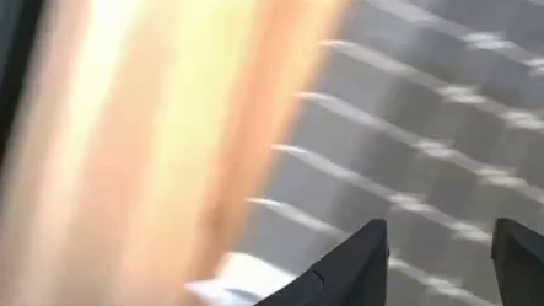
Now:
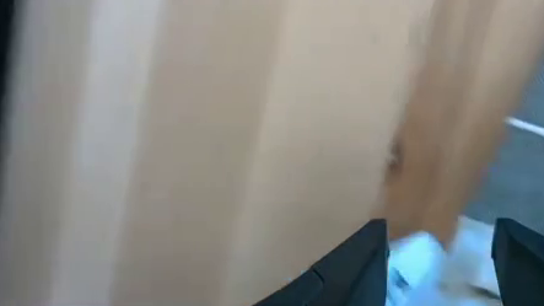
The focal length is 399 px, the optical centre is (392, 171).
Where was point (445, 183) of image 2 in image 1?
[226, 236]
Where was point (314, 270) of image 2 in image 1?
on the gripper
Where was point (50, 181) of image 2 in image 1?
[19, 240]
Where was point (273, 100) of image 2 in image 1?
[142, 193]
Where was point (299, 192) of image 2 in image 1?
[154, 243]
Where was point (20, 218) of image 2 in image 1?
out of view
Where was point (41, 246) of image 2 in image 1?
[8, 279]
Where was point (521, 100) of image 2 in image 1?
[261, 192]
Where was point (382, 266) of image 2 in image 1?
on the gripper
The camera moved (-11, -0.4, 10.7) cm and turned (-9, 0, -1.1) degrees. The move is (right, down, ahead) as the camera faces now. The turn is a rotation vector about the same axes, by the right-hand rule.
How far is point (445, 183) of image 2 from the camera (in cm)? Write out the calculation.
Same point in image 1: (226, 236)
Lens distortion: small
Corrected for the turn = (226, 236) rotated by (9, 0, 1.1) degrees = (227, 170)
Disparity in x = 227 − 445 = -218 px
Pixels from centre = 227 − 392 = -165 px
Depth = (focal length × move right − pixels from centre × move ahead) ÷ disparity = (399 × (-11) − (-165) × 10.7) ÷ (-218) = (-4389 − (-1765.5)) ÷ (-218) = -2623.5 ÷ (-218) = 12.0 cm
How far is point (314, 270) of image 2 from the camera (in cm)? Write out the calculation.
Same point in image 1: it moves with the camera, so can't triangulate
Estimated depth ≈ 7.5 cm
